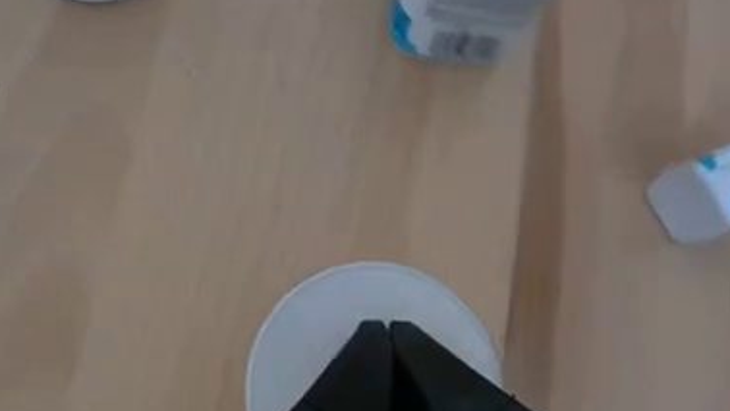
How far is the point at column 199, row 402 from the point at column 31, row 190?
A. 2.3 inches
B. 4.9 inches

B

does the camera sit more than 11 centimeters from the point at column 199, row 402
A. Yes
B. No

A

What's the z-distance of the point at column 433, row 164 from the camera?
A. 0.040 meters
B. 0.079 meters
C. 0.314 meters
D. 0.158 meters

C

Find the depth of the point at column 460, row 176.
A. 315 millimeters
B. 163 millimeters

A

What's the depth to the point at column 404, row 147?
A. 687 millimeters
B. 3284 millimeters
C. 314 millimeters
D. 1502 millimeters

C

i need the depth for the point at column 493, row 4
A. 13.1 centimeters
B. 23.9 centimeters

B

